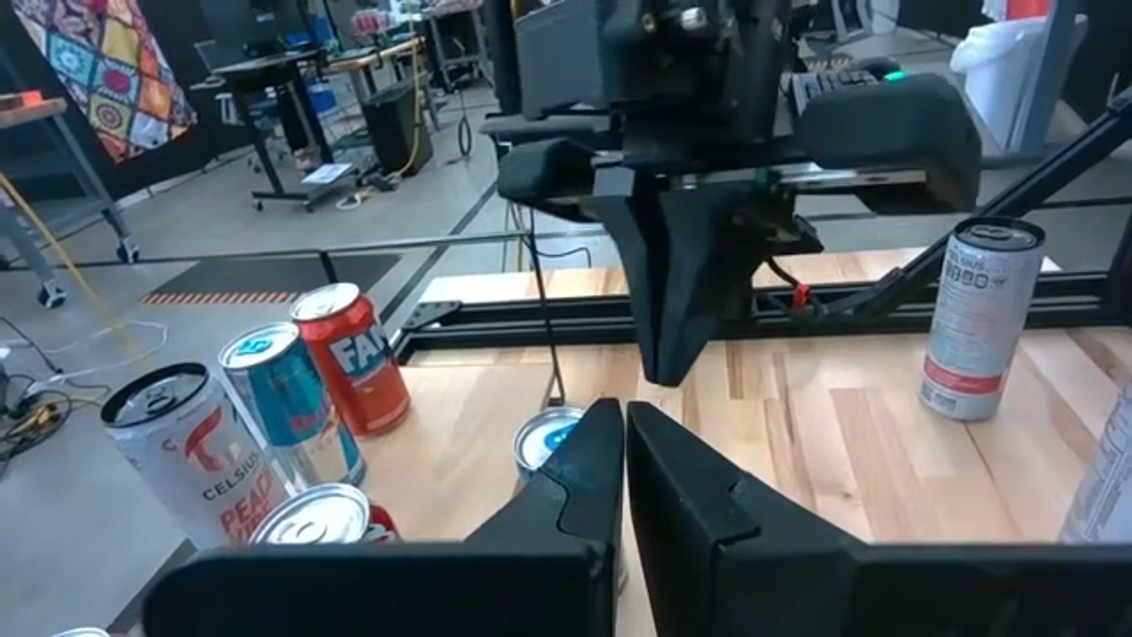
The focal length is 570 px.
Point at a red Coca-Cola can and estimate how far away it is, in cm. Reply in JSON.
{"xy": [328, 515], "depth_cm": 25.9}
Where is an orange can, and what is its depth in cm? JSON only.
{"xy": [331, 310], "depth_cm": 43.9}
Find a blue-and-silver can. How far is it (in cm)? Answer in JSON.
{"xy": [266, 360], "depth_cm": 36.6}
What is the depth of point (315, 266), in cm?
315.0
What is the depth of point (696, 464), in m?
0.08
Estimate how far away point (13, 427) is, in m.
2.23
